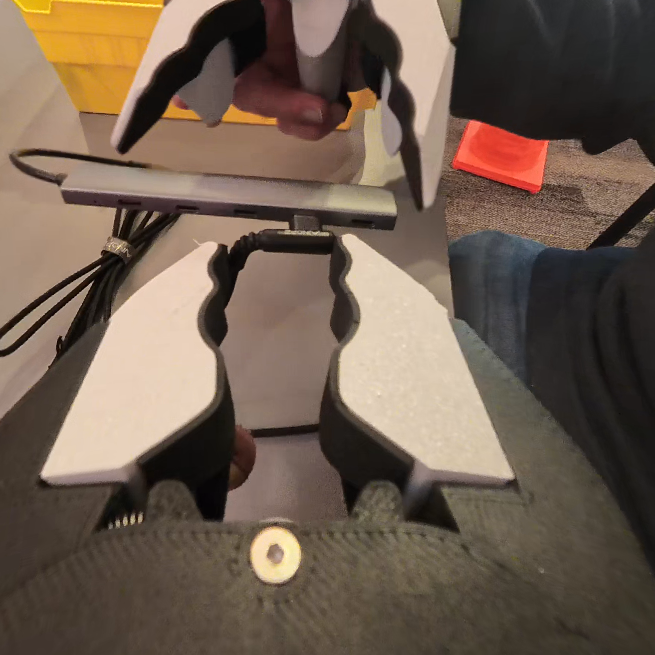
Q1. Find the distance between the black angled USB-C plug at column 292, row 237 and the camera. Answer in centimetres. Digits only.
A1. 12.8

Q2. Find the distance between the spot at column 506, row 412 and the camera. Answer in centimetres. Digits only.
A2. 7.8

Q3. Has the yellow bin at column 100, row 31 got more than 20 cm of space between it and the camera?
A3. yes

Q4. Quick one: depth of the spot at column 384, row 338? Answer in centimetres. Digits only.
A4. 9.0

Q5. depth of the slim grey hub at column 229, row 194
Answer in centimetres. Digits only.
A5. 13.6

